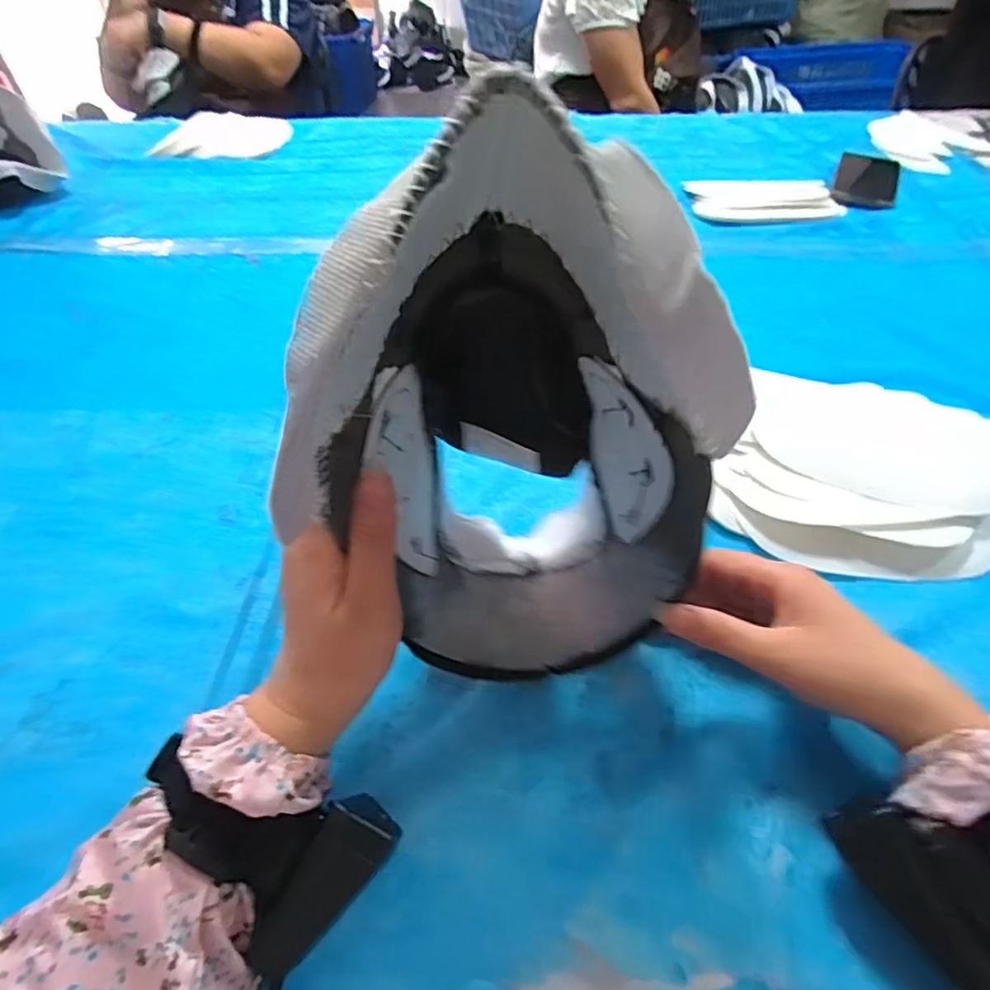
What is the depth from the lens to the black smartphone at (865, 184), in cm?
77.2
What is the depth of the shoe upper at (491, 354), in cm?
26.4
